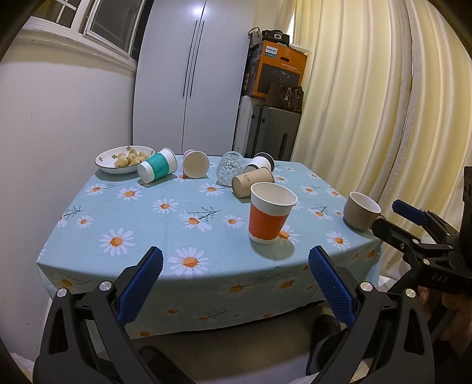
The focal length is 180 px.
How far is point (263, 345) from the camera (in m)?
0.467
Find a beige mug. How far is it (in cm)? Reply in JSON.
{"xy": [361, 210], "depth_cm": 35.9}
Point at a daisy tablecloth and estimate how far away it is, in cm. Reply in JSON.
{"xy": [142, 219], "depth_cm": 31.5}
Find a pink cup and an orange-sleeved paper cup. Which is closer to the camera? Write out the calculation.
Pink cup: pixel (195, 164), depth ≈ 48.1 cm
Orange-sleeved paper cup: pixel (270, 213), depth ≈ 27.3 cm
Depths: 27.3 < 48.1
Closer to the camera: orange-sleeved paper cup
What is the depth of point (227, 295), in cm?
27.9
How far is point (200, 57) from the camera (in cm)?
126.8
